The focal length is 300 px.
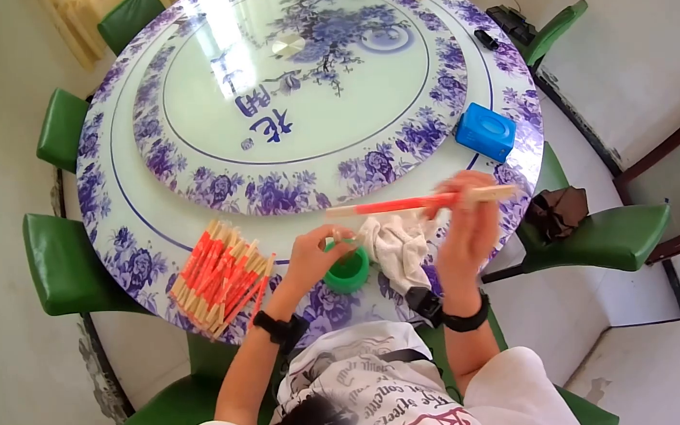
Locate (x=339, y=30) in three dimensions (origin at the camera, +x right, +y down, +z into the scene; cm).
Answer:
(-0.5, -60.3, 85.3)

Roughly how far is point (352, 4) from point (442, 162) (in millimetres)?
721

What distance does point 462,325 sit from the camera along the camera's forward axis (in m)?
0.314

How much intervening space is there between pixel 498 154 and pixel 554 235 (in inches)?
19.23

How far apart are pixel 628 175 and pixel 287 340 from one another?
2328 millimetres

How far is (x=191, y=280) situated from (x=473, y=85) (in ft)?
3.123

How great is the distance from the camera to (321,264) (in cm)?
45.5

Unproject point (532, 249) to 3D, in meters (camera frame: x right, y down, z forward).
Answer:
(0.739, 0.144, 0.961)

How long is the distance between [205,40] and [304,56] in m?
1.829

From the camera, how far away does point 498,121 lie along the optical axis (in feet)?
2.255

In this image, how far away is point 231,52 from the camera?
2056 mm

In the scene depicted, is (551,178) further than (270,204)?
Yes

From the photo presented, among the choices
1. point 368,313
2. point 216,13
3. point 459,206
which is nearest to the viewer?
point 459,206

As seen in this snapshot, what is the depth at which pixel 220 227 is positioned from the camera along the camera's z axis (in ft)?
2.135

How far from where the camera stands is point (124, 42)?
1093mm

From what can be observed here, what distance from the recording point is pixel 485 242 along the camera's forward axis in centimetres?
24.2

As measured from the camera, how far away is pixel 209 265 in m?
0.617

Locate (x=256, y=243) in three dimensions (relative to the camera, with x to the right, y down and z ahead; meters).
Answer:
(-0.186, 0.068, 0.638)

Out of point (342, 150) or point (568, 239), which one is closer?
point (342, 150)

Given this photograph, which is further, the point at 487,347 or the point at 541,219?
the point at 541,219

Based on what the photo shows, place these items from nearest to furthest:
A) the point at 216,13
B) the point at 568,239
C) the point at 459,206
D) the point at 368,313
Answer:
the point at 459,206, the point at 368,313, the point at 568,239, the point at 216,13

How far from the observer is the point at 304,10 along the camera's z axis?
2.951 ft

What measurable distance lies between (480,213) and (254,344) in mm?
336
